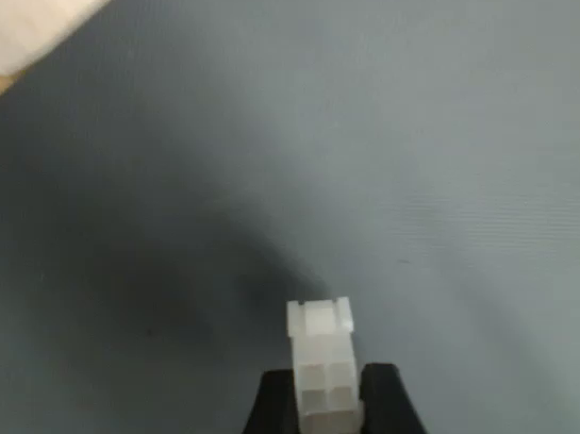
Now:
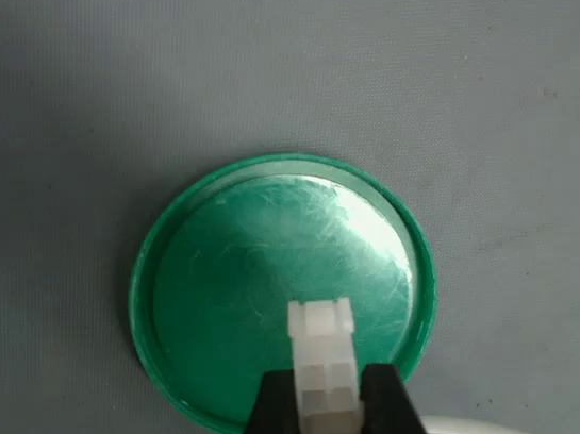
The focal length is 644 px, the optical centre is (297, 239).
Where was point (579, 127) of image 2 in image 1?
out of view
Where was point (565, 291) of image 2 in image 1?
out of view
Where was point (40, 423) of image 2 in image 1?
out of view
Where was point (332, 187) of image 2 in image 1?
out of view
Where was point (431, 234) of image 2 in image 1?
out of view
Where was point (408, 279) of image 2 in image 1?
out of view
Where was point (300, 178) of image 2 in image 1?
out of view
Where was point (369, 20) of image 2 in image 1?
out of view
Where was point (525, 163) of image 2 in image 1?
out of view
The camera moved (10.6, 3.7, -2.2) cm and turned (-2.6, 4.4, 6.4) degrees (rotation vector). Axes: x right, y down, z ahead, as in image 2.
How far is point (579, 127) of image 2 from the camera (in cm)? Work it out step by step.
Match in image 1: out of view, so can't triangulate
Estimated depth ~ 17.9 cm
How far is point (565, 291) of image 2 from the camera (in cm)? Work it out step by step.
Match in image 1: out of view, so can't triangulate
Estimated depth ~ 19.3 cm
